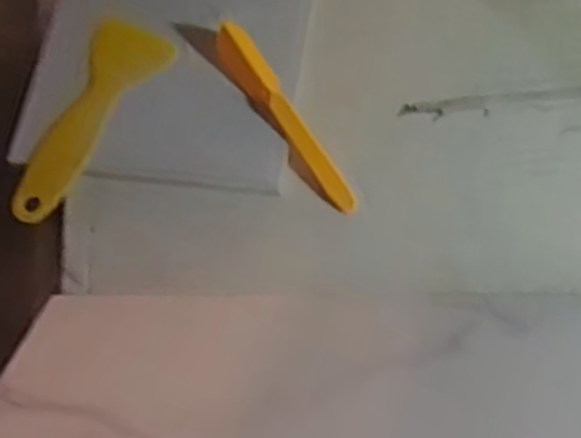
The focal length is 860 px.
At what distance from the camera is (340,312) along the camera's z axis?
41.4 cm

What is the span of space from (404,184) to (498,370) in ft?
0.392

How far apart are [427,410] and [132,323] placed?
0.147 m

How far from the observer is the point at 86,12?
0.502 meters

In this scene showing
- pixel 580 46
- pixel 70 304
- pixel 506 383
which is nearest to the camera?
pixel 506 383

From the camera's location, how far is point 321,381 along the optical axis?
38.8 centimetres

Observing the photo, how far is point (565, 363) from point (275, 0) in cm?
26.2

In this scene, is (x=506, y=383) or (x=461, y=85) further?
(x=461, y=85)

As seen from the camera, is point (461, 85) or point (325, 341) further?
point (461, 85)

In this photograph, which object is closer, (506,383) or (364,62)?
(506,383)

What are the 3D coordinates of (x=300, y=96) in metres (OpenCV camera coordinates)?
(0.006, -0.068, 0.479)

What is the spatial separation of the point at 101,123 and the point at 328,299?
6.49 inches

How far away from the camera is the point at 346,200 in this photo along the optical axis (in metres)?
0.461

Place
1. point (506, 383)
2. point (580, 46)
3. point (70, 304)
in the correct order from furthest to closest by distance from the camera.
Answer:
point (580, 46) → point (70, 304) → point (506, 383)

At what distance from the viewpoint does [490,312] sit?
0.411 m

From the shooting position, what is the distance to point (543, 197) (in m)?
0.447

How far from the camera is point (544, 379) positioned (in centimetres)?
38.2

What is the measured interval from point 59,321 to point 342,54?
0.688 ft

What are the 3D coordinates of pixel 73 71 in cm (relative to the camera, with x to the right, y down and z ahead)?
(-12.4, -8.4, 50.3)

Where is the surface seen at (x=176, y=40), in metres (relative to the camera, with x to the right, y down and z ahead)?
(-0.065, -0.102, 0.499)

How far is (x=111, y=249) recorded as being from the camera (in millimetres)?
462

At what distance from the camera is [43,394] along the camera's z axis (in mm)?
389

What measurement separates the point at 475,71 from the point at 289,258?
0.496 ft
